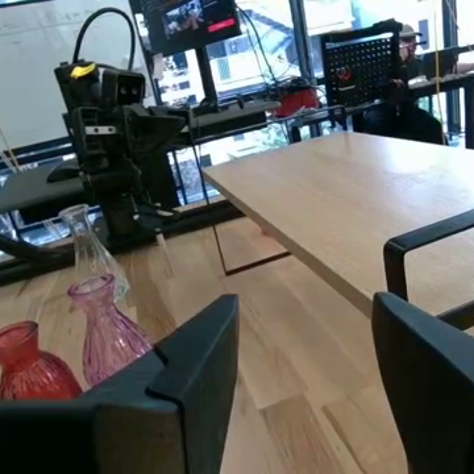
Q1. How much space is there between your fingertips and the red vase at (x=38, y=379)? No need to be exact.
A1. roughly 26 centimetres

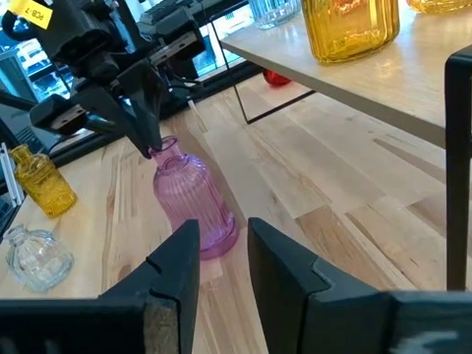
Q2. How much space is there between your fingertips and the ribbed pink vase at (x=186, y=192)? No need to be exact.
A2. roughly 18 centimetres

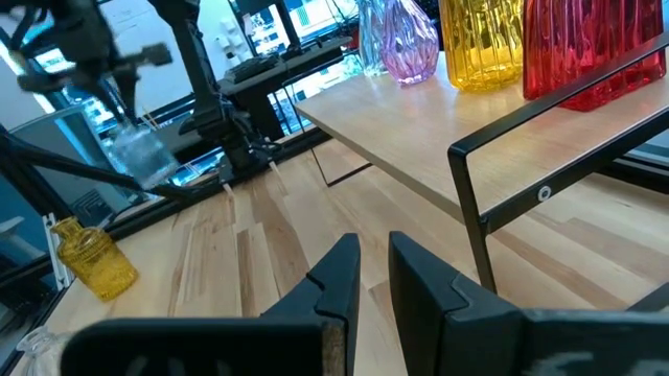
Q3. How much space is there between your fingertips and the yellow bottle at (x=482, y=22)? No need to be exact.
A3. roughly 21 centimetres

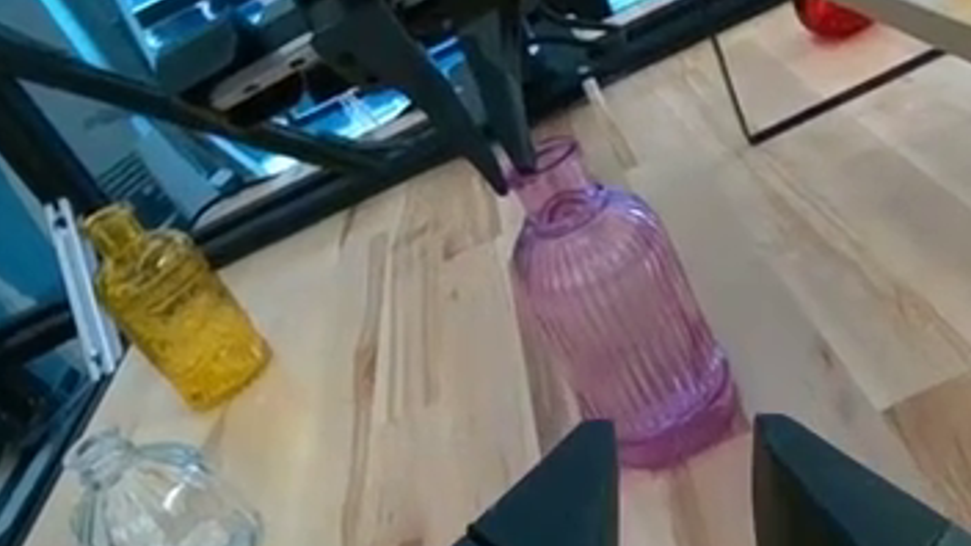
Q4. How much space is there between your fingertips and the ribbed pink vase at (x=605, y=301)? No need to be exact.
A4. roughly 20 centimetres

